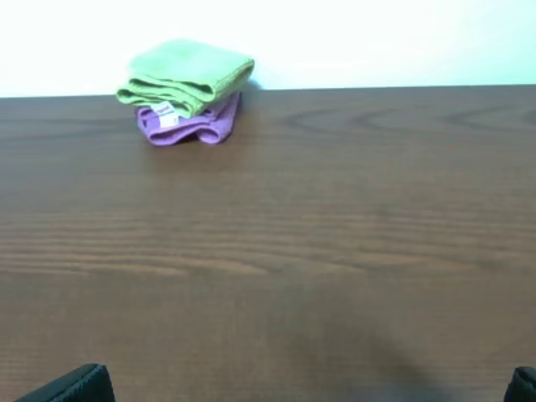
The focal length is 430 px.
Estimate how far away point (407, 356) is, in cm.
26.8
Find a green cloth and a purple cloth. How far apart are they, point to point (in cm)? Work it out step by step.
Green cloth: pixel (187, 72), depth ~ 46.6 cm
Purple cloth: pixel (210, 125), depth ~ 46.6 cm
Offset in the image plane ~ 6.4 cm
Depth offset = 46.6 - 46.6 = 0.0 cm
Straight-line distance = sqrt(offset in the image plane**2 + depth offset**2) = sqrt(6.4**2 + 0.0**2) = 6.4 cm
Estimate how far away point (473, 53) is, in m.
0.586
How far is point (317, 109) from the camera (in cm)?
54.3
